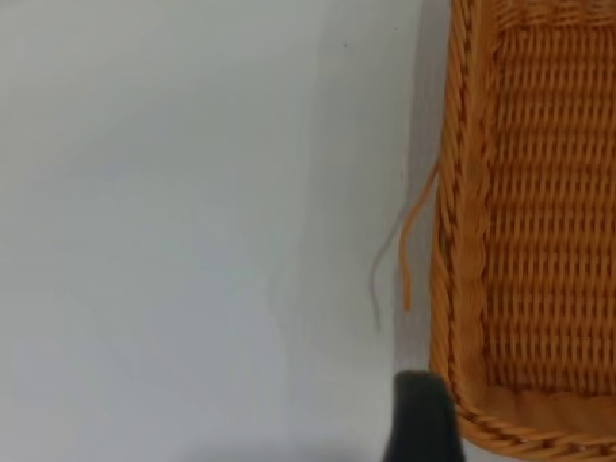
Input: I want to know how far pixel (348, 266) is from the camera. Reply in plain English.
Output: 49.7cm, roughly.
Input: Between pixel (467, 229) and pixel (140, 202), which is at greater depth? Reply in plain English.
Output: Looks like pixel (140, 202).
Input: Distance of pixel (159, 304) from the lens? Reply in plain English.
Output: I'd estimate 49.5cm.
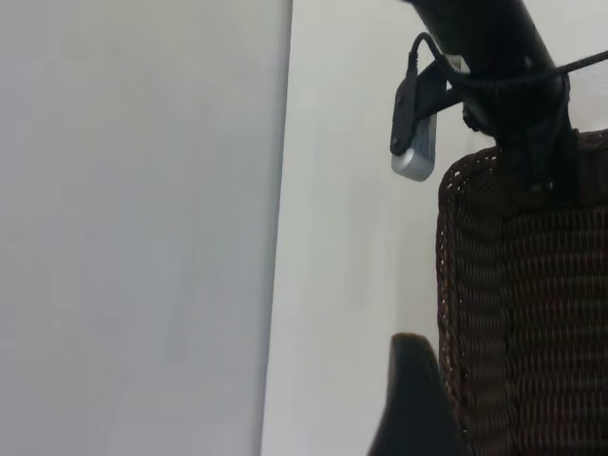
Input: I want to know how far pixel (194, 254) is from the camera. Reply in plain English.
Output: 62.4cm, roughly.
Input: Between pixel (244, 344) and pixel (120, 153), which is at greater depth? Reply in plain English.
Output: Looks like pixel (244, 344).
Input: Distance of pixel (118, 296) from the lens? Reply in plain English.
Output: I'd estimate 53.8cm.
